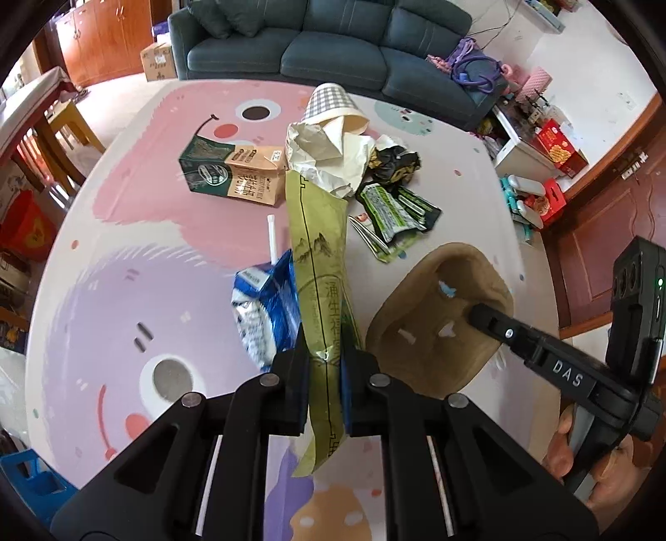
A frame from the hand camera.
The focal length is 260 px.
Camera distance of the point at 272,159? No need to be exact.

approximately 23 cm

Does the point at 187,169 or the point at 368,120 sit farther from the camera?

the point at 368,120

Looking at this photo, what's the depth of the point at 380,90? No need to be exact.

approximately 123 cm

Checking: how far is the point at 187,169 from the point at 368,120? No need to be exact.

approximately 23 cm

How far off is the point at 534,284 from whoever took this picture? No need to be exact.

approximately 125 cm

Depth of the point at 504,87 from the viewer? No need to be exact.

approximately 107 cm

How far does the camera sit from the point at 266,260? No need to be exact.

approximately 24 cm

